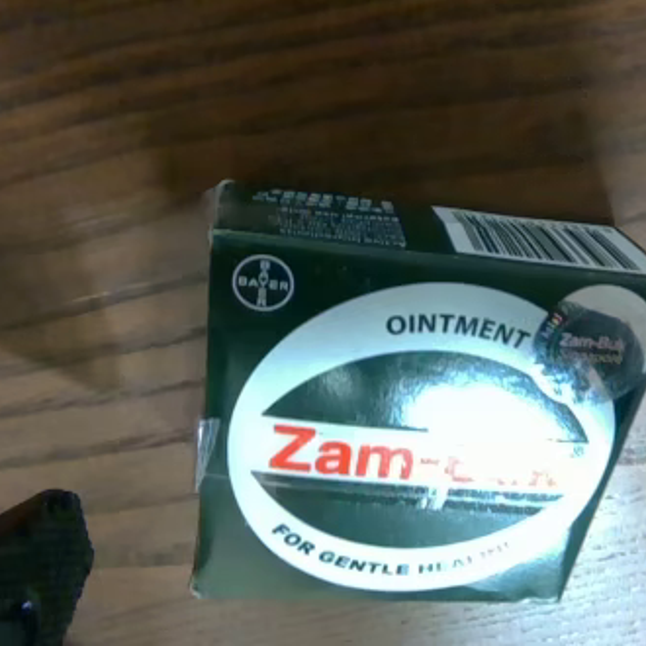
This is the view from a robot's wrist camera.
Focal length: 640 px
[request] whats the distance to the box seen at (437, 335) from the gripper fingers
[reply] The box seen at (437, 335) is 3.3 centimetres away.
